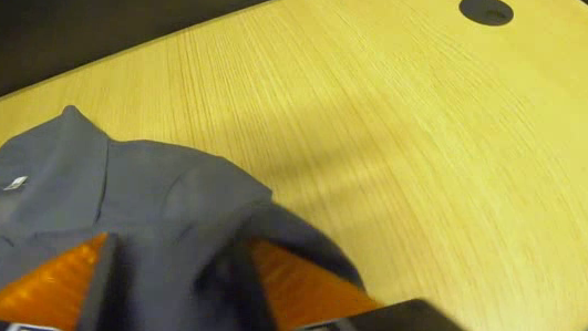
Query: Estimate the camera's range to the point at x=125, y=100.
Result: 271 millimetres
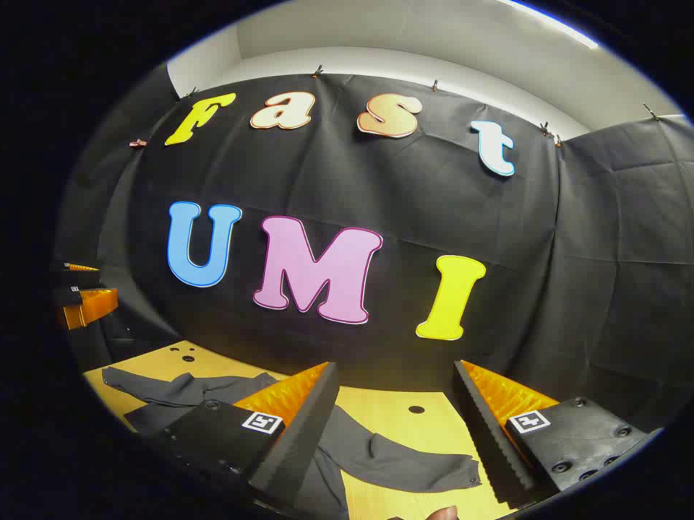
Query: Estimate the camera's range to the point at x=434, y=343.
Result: 668 millimetres
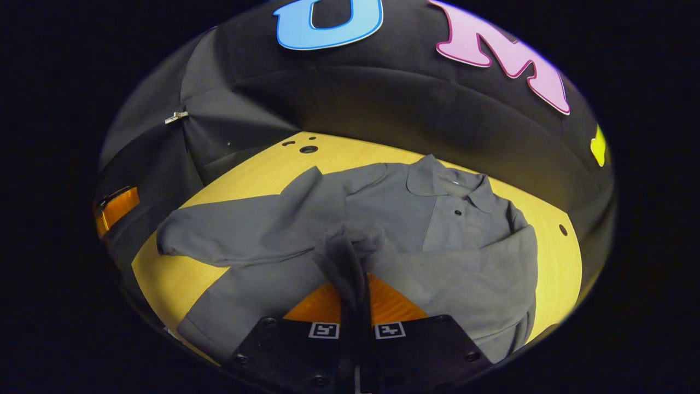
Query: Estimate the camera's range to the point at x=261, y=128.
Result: 530 millimetres
